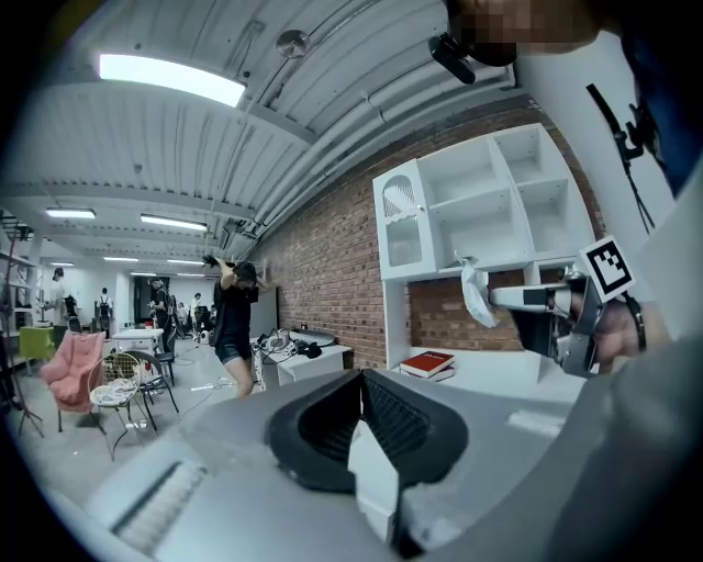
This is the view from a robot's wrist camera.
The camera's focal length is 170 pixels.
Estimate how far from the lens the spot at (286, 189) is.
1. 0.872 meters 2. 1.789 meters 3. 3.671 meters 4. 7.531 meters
2
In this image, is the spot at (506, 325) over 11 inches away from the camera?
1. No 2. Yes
2
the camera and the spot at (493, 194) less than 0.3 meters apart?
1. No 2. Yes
1
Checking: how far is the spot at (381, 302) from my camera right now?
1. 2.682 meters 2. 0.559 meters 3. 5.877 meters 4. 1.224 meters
4
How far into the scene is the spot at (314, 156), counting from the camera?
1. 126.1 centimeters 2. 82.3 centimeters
1
